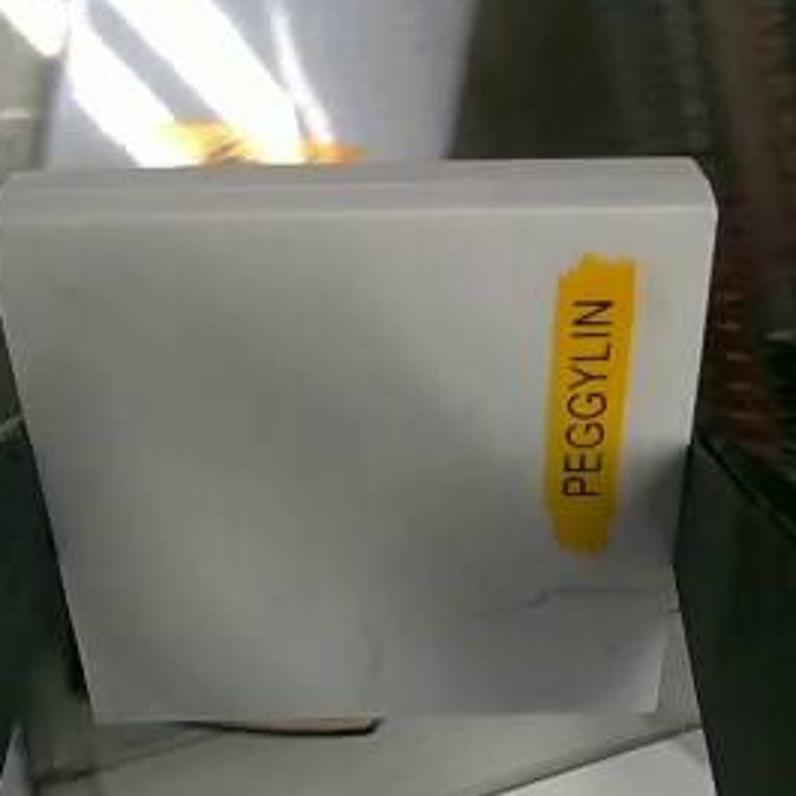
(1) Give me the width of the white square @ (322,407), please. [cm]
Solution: 7.4 centimetres.
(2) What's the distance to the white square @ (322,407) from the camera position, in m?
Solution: 0.131 metres.
